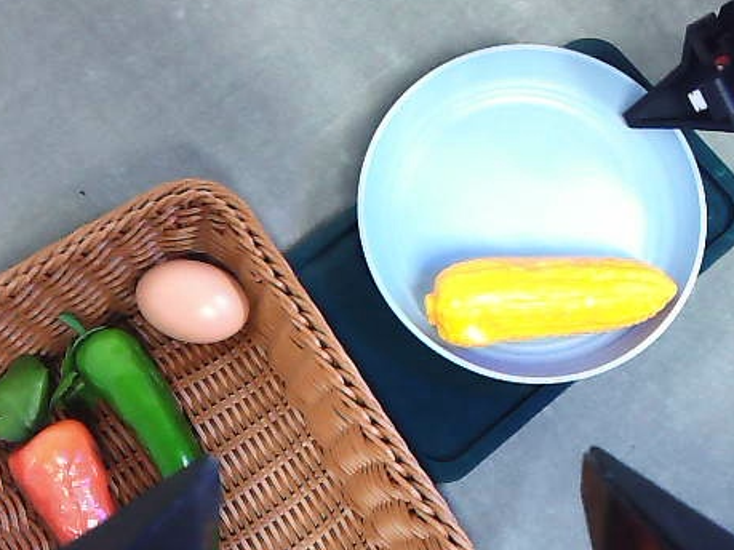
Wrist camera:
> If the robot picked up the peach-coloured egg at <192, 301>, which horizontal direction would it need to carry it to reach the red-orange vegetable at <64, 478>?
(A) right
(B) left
B
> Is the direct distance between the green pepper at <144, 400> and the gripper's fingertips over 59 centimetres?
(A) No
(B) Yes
A
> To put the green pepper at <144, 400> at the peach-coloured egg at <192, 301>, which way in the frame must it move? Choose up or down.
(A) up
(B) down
A
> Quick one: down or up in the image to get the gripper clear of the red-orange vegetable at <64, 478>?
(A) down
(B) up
B
